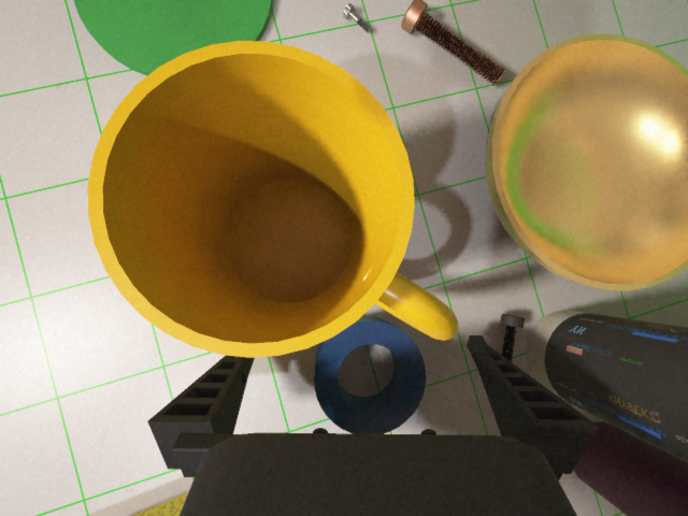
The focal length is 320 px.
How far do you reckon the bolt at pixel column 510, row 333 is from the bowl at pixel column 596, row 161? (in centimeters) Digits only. 11.4
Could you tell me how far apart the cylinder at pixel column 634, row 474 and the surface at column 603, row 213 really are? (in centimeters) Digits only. 13.2
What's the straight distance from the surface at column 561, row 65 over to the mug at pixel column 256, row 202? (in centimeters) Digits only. 17.3
